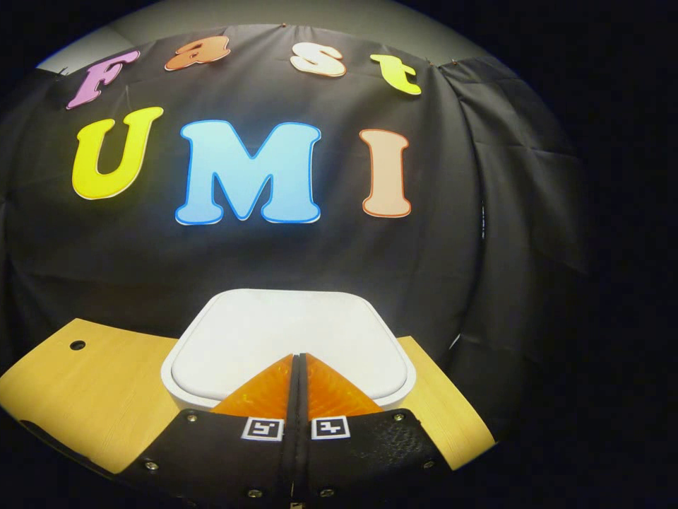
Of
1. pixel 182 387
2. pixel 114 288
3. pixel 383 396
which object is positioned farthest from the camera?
pixel 114 288

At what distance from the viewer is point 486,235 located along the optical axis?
667 mm

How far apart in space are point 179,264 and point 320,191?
0.41m

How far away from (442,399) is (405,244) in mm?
496

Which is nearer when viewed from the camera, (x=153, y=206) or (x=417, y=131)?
(x=153, y=206)

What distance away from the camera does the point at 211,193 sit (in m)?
0.43

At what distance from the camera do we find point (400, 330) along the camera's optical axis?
0.70 metres

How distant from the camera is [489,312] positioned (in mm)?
654

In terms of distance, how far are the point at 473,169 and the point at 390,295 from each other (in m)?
0.59

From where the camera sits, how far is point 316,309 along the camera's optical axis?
0.859 ft

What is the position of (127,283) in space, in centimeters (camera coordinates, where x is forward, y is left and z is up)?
(38.3, 54.4, -8.4)

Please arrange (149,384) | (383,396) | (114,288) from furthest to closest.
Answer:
(114,288) → (149,384) → (383,396)

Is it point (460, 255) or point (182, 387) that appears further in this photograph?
point (460, 255)

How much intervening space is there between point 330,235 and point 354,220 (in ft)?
0.26

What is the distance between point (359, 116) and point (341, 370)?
66.4 centimetres

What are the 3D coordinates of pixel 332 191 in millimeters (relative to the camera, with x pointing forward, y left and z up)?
(540, 11, 179)

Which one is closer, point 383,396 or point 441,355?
point 383,396

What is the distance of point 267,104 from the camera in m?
0.44

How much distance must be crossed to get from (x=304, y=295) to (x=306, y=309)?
0.04 m

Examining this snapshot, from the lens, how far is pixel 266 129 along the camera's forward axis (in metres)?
0.45

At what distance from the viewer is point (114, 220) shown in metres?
0.34

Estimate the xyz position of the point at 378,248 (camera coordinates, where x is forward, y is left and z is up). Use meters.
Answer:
(0.617, -0.112, 0.019)

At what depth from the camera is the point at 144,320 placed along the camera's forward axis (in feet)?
1.38
